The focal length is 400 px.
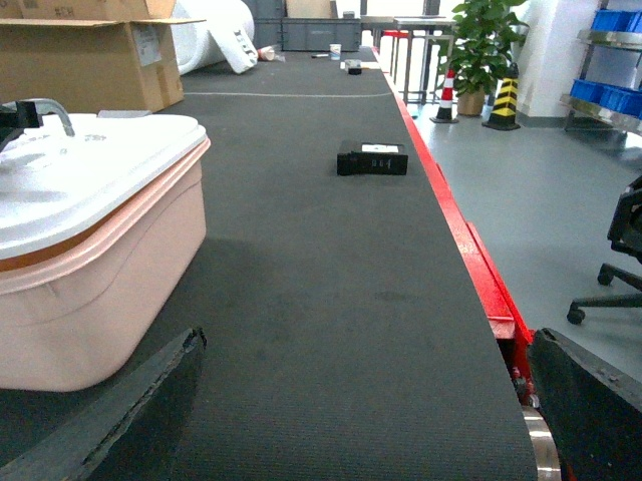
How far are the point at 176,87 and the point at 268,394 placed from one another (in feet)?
4.188

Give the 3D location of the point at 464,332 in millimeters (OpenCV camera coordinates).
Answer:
(138, 84, 405)

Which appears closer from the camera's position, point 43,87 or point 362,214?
point 362,214

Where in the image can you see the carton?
(91, 55)

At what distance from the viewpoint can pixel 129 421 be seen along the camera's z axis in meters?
0.072

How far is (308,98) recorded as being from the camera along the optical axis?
56.10 inches

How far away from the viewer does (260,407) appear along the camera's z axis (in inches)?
13.12

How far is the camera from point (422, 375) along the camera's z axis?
359mm

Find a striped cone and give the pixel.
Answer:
(504, 101)

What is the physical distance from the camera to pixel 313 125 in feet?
3.583

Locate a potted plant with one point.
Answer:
(482, 41)

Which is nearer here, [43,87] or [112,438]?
[112,438]

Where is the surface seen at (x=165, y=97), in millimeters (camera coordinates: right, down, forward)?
(-520, -486, 1269)

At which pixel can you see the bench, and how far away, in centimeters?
[331,301], 44.8 centimeters

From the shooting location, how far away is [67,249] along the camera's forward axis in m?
0.264

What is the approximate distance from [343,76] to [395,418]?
5.958ft

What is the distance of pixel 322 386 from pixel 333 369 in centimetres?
2.1

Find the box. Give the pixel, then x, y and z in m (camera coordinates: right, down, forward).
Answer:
(91, 301), at (-0.173, 0.038, 0.293)

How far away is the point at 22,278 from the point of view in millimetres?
238

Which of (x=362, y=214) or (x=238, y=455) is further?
(x=362, y=214)

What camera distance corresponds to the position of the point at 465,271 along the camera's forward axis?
0.498 m

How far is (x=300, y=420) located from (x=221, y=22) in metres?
1.957
